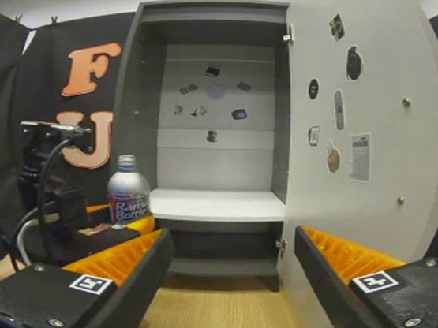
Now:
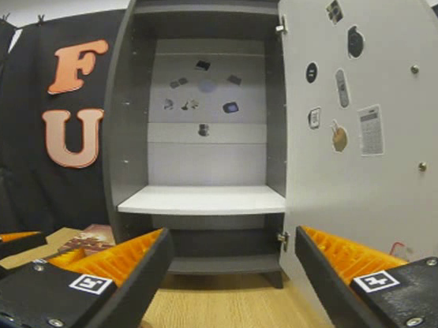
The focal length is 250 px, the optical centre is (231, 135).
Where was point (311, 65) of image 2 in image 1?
[313, 81]
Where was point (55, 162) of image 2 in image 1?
[68, 162]
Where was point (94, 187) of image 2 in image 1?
[104, 188]
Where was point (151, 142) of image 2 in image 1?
[161, 147]
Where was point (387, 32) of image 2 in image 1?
[384, 56]
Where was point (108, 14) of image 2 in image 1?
[120, 17]
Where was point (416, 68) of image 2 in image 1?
[407, 100]
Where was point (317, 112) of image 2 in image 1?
[316, 130]
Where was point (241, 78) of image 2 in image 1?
[251, 85]
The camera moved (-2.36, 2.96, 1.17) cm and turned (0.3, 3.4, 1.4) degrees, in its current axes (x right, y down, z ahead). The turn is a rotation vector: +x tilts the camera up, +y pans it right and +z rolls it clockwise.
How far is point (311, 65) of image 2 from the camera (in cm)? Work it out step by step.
In image 1: (313, 81)
Lens distortion: too large to triangulate
Depth by eye ≈ 39.5 cm
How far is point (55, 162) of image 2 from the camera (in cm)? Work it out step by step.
In image 1: (68, 162)
Lens distortion: too large to triangulate
Depth by eye ≈ 92.8 cm
